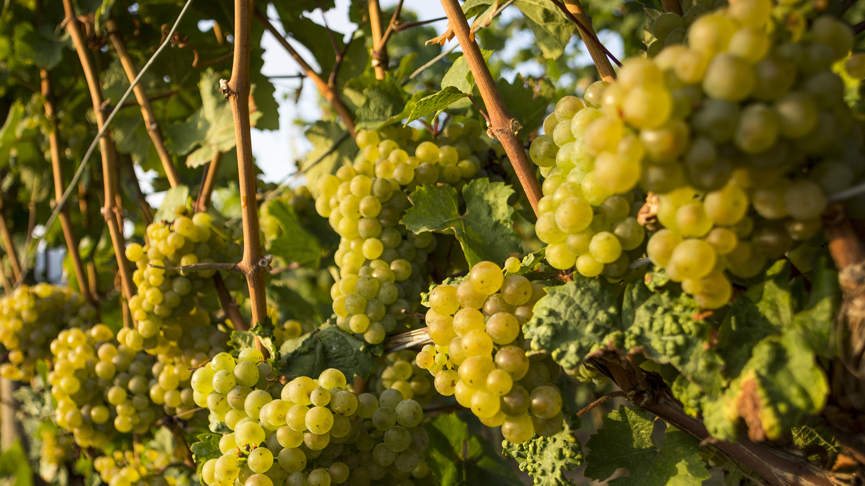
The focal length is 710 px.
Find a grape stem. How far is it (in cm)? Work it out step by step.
Pixel: (59, 186)
Edges: (41, 68), (87, 302)
Apparent size = √((87 - 41)² + (302 - 68)²) = 238 px
Real size ≈ 31.1 cm
Distance from the camera = focal length × real size / apparent size = 710 × 31.1 / 238 = 92.8 cm
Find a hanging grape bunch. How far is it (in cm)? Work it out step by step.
Pixel: (706, 149)
Edges: (547, 253), (858, 56)
Apparent size = √((858 - 547)² + (253 - 56)²) = 368 px
Real size ≈ 16.4 cm
Distance from the camera = focal length × real size / apparent size = 710 × 16.4 / 368 = 31.6 cm
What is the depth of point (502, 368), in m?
0.411
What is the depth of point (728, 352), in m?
0.360
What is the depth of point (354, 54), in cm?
78.8
